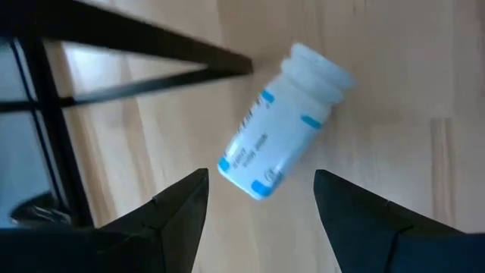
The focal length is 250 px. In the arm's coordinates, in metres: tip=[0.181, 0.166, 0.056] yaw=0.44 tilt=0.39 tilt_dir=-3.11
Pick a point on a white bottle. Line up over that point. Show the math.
White bottle: pixel (285, 118)
Going straight down, the gripper lands at: (278, 167)
Error right in the picture ≈ 0.003 m
Error up in the picture ≈ 0.026 m
Picture right, in the arm's axes = (cos(yaw), sin(yaw)) = (cos(0.44), sin(0.44)) = (0.905, 0.426)
Picture up, in the arm's axes = (-sin(yaw), cos(yaw)) = (-0.426, 0.905)
Move = error right * picture right + error up * picture up = 0.003 * (0.905, 0.426) + 0.026 * (-0.426, 0.905) = (-0.008, 0.025) m
Goal = tip + move = (0.181, 0.166) + (-0.008, 0.025) = (0.173, 0.191) m
Distance to move = sqrt((-0.008)^2 + 0.025^2) = 0.026 m
Lined up before the move (within 0.02 m)? 0.026 >= 0.02, so no
